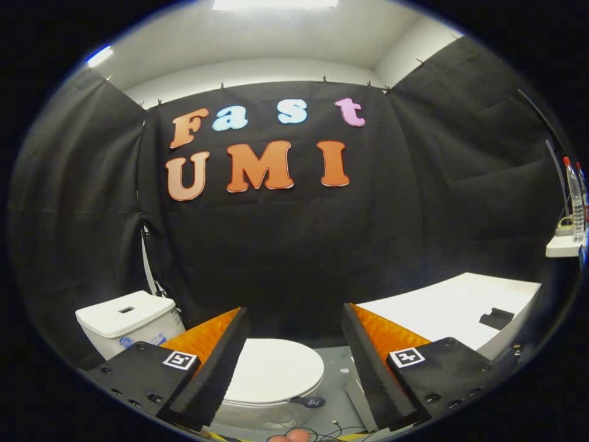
The depth of pixel (372, 118) is 4 feet.
From the viewpoint of this photo, pixel (369, 168) is 4 feet away.
The camera is separated from pixel (343, 273) by 4 feet.
The distance between the lens and pixel (196, 297) is 4 feet.
Pixel (369, 174) is at a depth of 4 feet.
The distance between the camera and pixel (223, 119) comes out to 4 feet.
The camera is separated from pixel (216, 125) by 4 feet.
